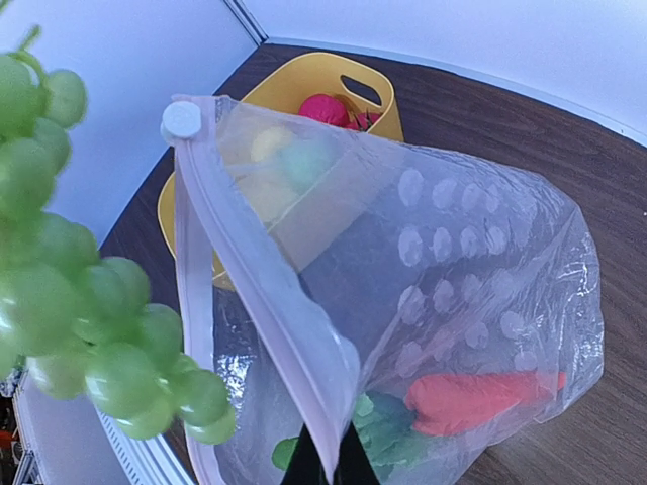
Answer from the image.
**Question:** I need to know: is the point at (304,111) nearer the camera than the point at (266,47) is? (Y/N)
**Answer:** Y

**Question:** How much further away from here is the point at (241,91) than the point at (425,57), in m? No need to be exact.
**Answer:** 0.17 m

**Question:** camera to the point at (483,152) distance pls
(in m) No need to be exact.
**Answer:** 0.39 m

**Question:** What's the length of the vector from the point at (266,47) to the point at (425,57), in m? No need to be exact.
**Answer:** 0.41 m

**Question:** Is the point at (165,251) more in the foreground than the point at (405,28)? (Y/N)
**Answer:** N

